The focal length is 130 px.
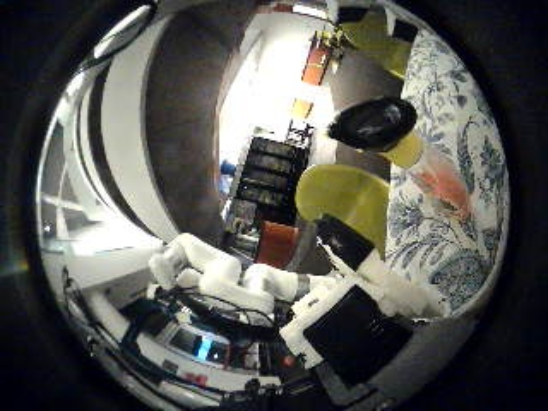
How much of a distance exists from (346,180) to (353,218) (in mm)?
249

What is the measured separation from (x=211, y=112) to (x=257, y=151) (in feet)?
6.583

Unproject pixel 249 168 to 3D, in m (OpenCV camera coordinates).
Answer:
(-0.719, -1.021, 3.798)

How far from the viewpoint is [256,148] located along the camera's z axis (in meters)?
3.753

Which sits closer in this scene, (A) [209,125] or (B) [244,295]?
(B) [244,295]

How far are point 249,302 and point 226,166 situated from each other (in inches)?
150.15

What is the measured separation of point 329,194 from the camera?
767mm

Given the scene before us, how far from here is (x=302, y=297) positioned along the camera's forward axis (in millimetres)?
346

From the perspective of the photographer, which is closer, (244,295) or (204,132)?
(244,295)

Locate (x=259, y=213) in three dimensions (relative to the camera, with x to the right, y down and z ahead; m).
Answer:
(-0.414, 0.314, 3.903)

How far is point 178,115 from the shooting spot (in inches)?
47.70

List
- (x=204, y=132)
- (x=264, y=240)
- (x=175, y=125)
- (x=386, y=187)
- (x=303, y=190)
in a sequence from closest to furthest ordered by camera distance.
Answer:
(x=386, y=187) < (x=303, y=190) < (x=175, y=125) < (x=204, y=132) < (x=264, y=240)

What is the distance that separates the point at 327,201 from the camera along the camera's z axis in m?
0.788

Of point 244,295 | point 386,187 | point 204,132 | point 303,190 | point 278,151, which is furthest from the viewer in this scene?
point 278,151

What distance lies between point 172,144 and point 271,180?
2851 millimetres

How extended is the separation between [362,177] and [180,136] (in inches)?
82.25

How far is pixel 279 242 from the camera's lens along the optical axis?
287.3 cm

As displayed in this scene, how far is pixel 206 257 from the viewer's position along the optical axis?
0.337m

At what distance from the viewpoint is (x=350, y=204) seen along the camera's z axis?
2.443 ft

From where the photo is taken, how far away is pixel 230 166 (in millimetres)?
3630

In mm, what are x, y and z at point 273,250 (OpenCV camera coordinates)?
(-2, 1110, 2905)

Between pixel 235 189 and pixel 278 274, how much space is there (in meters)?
3.357
